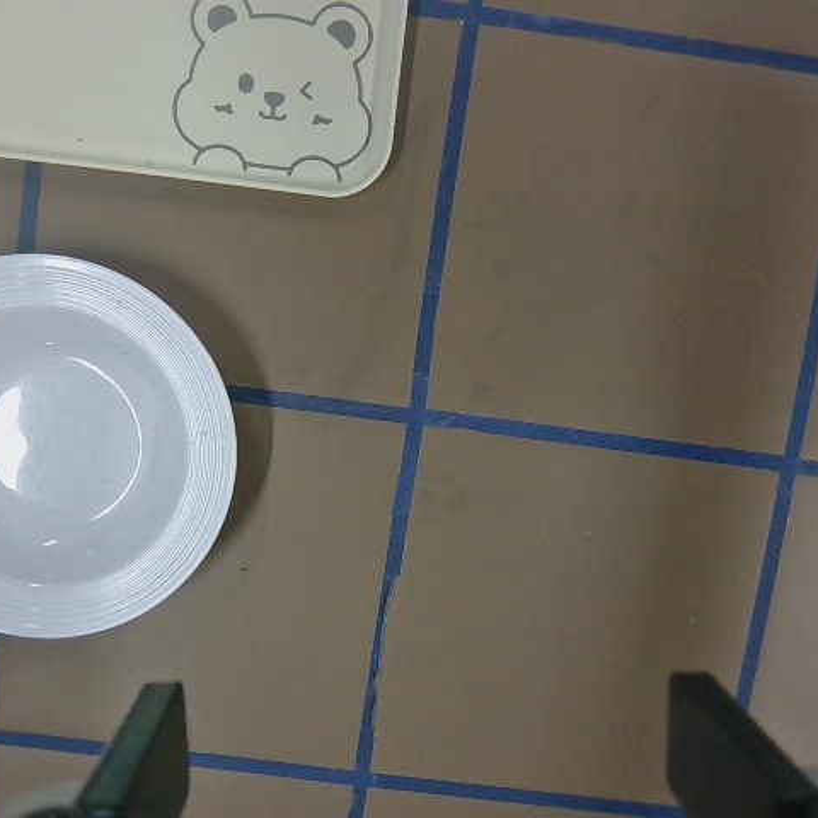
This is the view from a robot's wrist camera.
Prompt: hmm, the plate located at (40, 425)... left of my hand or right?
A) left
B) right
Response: A) left

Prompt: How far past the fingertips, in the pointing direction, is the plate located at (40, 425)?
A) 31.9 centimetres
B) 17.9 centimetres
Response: A) 31.9 centimetres

